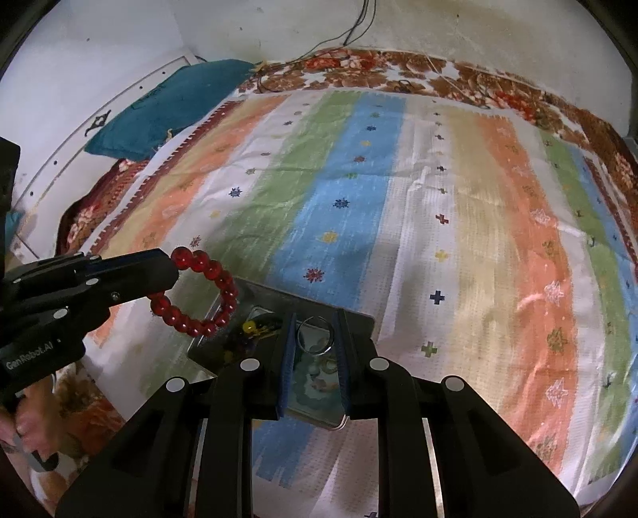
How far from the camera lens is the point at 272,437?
0.598 feet

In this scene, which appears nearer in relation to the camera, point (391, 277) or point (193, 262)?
point (193, 262)

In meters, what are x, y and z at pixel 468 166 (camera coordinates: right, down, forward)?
(0.259, -0.163, 0.343)

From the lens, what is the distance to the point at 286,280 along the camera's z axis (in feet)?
0.938

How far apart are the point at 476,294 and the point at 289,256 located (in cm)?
22.9

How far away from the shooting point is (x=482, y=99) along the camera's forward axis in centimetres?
48.2

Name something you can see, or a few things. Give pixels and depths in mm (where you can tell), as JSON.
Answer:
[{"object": "red bead bracelet", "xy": [203, 297]}, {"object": "open tin", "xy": [358, 319], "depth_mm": 184}, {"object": "thin metal ring", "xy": [317, 336]}]

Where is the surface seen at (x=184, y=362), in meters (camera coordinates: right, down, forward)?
(-0.153, 0.117, 0.234)

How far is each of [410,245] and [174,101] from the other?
842 mm

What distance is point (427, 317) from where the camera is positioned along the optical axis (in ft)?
0.749

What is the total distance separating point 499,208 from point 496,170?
0.349 feet

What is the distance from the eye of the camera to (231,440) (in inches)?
1.82

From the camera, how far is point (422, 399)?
0.209 ft

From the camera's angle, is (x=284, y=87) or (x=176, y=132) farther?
(x=284, y=87)

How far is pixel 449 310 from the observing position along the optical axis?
0.743ft

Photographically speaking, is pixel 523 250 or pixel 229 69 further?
pixel 229 69

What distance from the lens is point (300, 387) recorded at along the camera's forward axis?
0.215 meters

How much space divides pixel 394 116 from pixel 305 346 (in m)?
0.501
